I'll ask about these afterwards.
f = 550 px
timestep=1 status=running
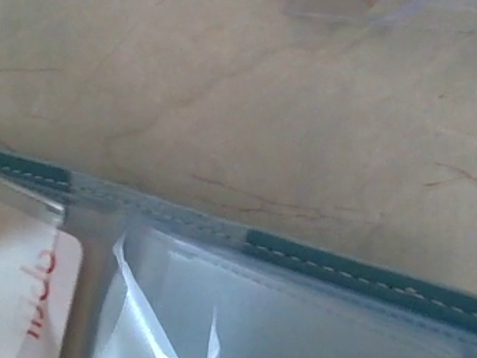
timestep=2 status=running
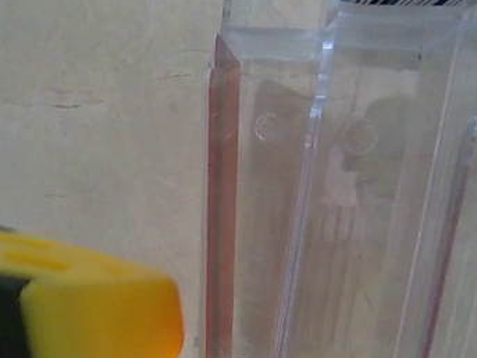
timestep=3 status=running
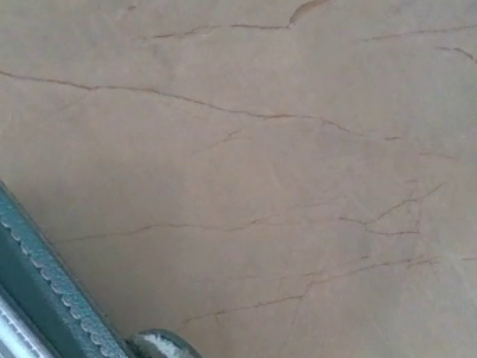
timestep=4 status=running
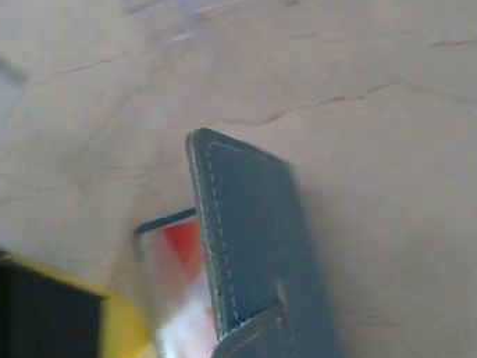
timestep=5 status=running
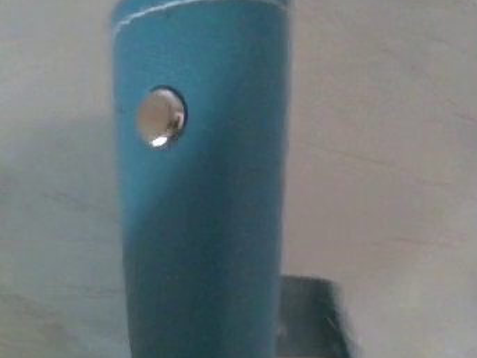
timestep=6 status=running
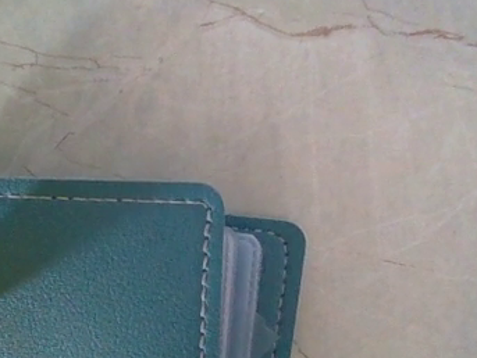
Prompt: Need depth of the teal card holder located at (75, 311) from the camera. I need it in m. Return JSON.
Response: {"value_m": 0.096}

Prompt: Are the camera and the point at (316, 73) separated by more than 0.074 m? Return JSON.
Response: {"value": true}

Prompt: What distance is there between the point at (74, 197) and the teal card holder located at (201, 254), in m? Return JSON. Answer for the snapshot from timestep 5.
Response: {"value_m": 0.074}

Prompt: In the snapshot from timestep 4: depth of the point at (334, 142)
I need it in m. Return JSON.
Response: {"value_m": 0.208}

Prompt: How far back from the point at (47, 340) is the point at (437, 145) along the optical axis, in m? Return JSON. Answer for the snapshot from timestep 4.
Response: {"value_m": 0.028}

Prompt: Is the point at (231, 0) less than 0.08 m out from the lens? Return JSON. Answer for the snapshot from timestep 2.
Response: {"value": false}

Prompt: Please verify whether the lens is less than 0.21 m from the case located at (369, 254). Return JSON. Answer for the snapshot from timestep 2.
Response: {"value": true}

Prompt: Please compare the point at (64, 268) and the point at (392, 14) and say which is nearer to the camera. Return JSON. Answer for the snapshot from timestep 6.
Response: {"value": "point at (64, 268)"}

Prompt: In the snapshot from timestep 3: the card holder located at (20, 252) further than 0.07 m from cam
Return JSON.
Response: {"value": true}

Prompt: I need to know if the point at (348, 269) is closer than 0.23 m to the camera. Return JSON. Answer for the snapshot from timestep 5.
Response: {"value": true}

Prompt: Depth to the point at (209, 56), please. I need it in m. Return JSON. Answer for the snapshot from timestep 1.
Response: {"value_m": 0.123}

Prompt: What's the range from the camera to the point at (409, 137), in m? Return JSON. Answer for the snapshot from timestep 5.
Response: {"value_m": 0.178}

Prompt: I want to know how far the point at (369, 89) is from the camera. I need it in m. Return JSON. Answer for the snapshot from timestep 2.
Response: {"value_m": 0.139}

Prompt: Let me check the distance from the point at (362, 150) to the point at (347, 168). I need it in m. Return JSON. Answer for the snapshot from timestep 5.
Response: {"value_m": 0.008}

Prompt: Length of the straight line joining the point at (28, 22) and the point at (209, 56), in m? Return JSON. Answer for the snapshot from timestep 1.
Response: {"value_m": 0.043}

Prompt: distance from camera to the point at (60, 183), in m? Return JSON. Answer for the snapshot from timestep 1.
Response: {"value_m": 0.124}

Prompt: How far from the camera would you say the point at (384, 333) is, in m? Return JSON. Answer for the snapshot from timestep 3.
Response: {"value_m": 0.134}

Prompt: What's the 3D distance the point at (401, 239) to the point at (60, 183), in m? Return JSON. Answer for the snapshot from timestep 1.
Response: {"value_m": 0.078}

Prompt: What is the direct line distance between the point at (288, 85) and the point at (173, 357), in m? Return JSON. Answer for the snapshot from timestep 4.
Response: {"value_m": 0.112}

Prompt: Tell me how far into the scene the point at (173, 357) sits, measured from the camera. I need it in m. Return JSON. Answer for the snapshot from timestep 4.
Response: {"value_m": 0.198}

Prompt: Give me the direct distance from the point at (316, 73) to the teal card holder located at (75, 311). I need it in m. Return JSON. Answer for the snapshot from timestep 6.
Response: {"value_m": 0.068}

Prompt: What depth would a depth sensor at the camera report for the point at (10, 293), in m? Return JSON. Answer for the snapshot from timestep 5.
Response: {"value_m": 0.118}

